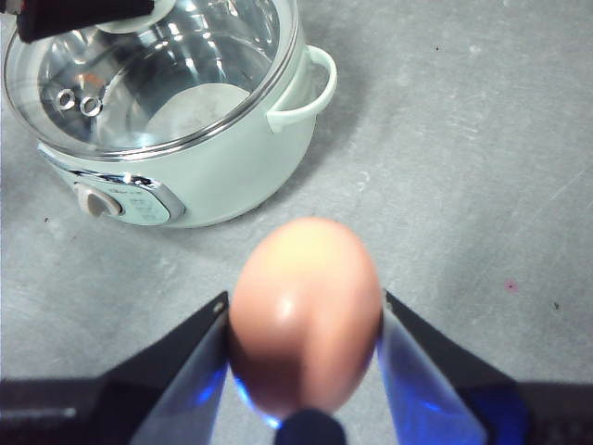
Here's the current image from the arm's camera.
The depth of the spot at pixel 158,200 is 32.5 cm.
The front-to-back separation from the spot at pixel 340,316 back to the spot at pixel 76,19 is 19.9 cm.
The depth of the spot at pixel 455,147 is 41.6 cm.
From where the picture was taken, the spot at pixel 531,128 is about 41.5 cm away.
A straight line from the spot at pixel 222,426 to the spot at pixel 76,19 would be 32.6 cm long.
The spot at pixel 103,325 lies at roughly 38.1 cm from the camera.
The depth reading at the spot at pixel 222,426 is 33.6 cm.
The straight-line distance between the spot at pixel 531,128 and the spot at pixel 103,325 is 44.9 cm.
